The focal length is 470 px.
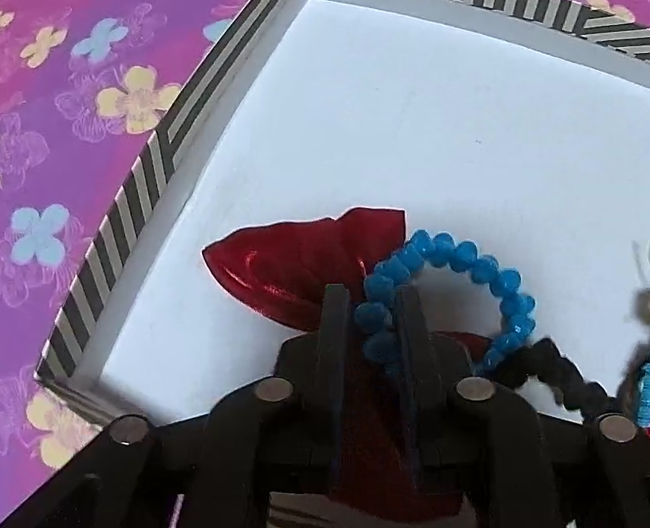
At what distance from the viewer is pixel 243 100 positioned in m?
0.20

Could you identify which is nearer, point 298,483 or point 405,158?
point 298,483

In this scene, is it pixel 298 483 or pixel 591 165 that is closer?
pixel 298 483

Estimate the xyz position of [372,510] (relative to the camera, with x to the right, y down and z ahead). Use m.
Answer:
(0.011, 0.065, 0.110)

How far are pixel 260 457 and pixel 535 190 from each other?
0.497 feet

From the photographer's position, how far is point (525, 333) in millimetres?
139

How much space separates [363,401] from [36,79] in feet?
0.85

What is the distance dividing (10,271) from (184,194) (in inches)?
3.90

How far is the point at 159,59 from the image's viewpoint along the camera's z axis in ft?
0.72

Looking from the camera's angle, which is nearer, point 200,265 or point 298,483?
point 298,483

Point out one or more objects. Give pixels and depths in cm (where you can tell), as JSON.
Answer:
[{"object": "red pouch", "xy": [298, 260], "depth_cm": 15.4}, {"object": "blue bead bracelet", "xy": [481, 279]}]

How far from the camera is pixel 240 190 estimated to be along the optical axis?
0.611 ft

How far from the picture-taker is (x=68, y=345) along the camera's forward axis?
141mm

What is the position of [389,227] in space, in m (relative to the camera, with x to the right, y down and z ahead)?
(0.022, -0.012, 0.157)

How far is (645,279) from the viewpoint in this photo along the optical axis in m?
0.16

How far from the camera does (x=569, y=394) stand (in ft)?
0.44

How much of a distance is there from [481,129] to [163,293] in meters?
0.15

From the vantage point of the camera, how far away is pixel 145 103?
0.21 meters
